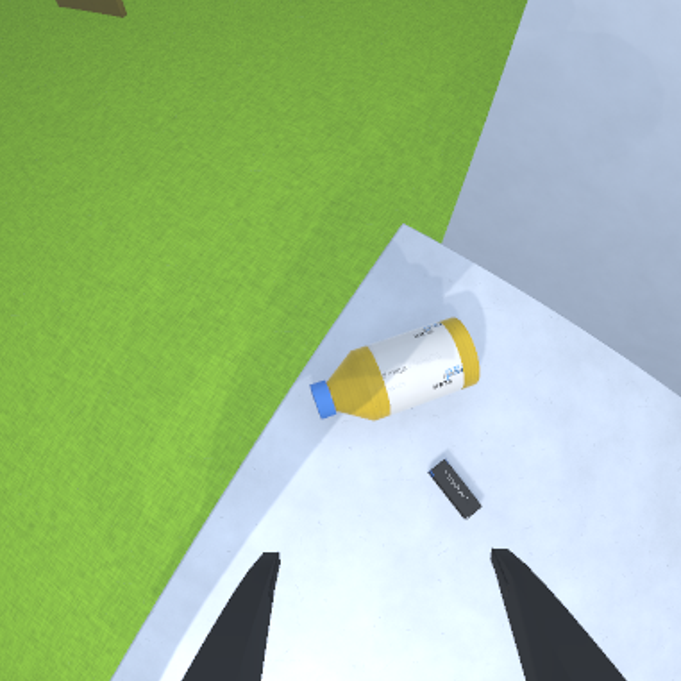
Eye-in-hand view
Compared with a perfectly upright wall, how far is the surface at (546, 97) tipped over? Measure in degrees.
approximately 0 degrees
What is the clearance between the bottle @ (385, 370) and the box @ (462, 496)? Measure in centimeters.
approximately 5cm
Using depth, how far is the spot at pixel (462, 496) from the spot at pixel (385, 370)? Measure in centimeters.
approximately 13cm
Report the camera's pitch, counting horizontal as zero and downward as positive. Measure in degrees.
approximately 70 degrees
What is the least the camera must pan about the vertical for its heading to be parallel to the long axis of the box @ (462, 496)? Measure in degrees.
approximately 37 degrees
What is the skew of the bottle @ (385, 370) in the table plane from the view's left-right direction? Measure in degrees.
approximately 20 degrees
